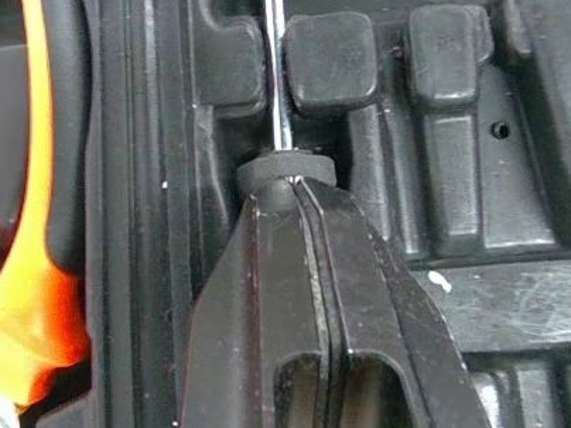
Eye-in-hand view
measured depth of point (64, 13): 10.1 cm
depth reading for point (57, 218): 9.7 cm
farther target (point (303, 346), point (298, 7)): point (298, 7)
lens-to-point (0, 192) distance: 10.5 cm
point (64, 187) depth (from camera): 9.7 cm
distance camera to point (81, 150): 9.9 cm
